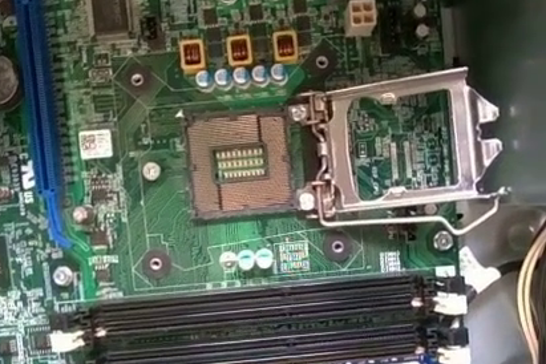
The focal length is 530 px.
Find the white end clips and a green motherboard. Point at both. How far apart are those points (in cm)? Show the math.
White end clips: pixel (453, 358), depth ≈ 20.0 cm
Green motherboard: pixel (146, 235), depth ≈ 21.6 cm
Offset across the image ≈ 12.9 cm
Depth offset = 21.6 - 20.0 = 1.6 cm
Distance = sqrt(offset across the image^2 + depth offset^2) = sqrt(12.9^2 + 1.6^2) = 13.0 cm
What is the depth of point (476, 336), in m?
0.23
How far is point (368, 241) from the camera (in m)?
0.22
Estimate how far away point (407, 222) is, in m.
0.20
